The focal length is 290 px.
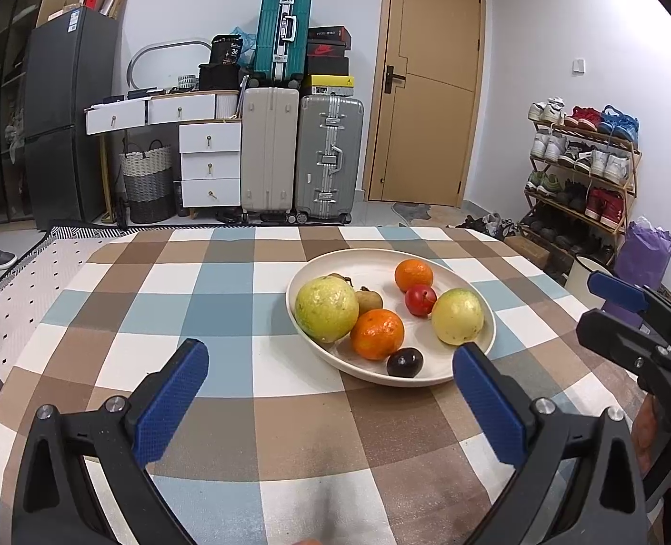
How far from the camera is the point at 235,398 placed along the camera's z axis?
0.184 meters

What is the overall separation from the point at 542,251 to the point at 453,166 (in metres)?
1.224

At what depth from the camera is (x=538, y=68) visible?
1.267 meters

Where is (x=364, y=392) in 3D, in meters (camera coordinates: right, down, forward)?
(0.021, 0.089, 0.203)

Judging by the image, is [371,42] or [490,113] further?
[490,113]

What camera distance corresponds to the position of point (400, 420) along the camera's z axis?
0.182 metres

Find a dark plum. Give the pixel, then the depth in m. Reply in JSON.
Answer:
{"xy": [405, 362], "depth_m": 0.198}

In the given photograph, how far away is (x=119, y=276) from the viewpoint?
28.4 centimetres

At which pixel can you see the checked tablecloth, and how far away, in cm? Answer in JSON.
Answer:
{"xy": [224, 302], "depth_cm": 27.5}

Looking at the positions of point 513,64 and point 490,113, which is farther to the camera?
point 490,113

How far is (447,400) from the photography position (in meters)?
0.198

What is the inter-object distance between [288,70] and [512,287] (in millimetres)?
1504

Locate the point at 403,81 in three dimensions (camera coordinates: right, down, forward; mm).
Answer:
(508, -1399, 1780)

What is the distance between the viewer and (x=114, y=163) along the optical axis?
1395 millimetres

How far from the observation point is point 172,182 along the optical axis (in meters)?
1.501

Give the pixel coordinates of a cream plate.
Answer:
(435, 372)

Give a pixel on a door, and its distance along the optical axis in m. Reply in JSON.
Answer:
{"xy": [428, 93], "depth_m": 1.856}

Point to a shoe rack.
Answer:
(581, 169)

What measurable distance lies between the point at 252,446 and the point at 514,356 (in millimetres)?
245

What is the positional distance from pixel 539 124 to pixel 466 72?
90.4 centimetres

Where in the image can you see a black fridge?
(66, 112)

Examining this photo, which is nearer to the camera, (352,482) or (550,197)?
(352,482)

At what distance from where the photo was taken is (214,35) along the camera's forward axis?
4.308ft
